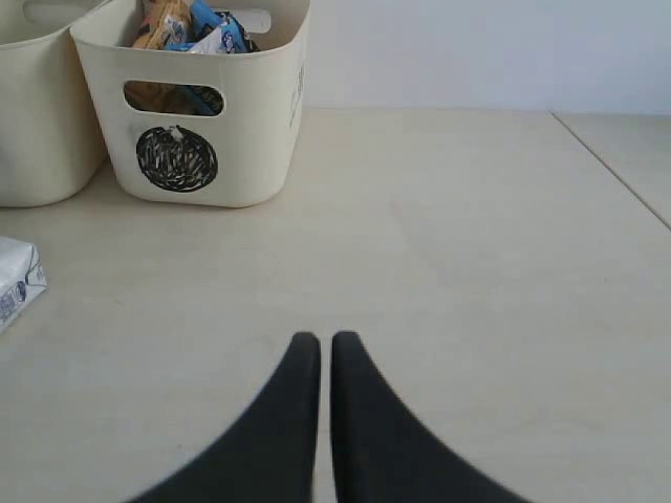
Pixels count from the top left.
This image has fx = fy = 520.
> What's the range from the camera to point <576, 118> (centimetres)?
69.0 centimetres
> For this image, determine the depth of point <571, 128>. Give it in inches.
26.2 inches
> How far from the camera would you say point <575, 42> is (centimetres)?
63.9 centimetres
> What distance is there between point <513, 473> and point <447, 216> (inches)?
9.8 inches
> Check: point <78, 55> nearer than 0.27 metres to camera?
no
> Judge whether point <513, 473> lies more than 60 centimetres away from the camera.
no
